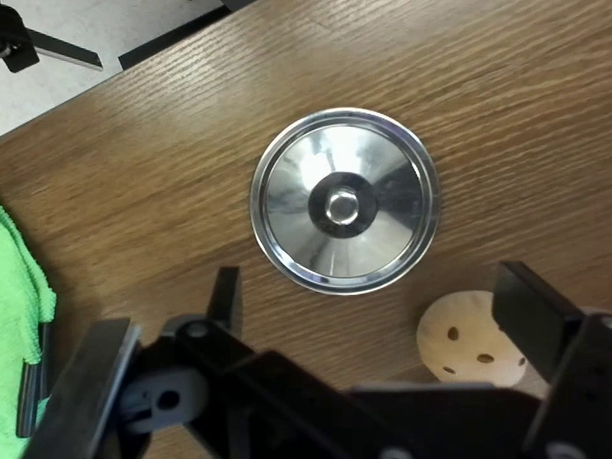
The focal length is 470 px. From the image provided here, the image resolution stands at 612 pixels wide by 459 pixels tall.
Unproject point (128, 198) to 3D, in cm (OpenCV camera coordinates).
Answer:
(-10.0, -1.7, 26.0)

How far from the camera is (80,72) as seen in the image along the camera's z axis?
101.5 cm

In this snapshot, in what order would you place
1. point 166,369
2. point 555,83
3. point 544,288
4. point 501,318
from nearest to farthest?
point 166,369 → point 544,288 → point 501,318 → point 555,83

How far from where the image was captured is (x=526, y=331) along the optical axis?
144 millimetres

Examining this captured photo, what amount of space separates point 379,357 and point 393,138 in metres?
0.12

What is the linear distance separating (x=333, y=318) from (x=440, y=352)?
62mm

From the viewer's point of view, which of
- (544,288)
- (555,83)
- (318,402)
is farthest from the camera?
(555,83)

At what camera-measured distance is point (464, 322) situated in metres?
0.22

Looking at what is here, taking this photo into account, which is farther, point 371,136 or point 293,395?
point 371,136

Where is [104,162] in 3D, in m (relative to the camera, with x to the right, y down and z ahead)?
(-0.112, -0.037, 0.257)

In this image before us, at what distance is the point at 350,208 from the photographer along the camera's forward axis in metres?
0.24

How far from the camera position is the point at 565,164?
23.2 cm

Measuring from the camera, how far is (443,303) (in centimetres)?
23.1

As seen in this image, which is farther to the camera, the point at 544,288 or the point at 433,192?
the point at 433,192

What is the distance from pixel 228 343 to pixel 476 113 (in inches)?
7.16

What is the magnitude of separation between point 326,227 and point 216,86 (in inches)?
3.69

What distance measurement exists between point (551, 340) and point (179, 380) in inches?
3.95

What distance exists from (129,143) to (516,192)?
20.5 cm

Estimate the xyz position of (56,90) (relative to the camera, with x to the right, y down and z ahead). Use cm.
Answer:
(-55.7, -30.9, 102.9)

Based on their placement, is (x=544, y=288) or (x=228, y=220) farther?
(x=228, y=220)

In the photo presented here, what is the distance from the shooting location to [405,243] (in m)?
0.25

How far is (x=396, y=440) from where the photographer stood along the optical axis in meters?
0.07

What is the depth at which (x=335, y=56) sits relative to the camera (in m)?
0.23
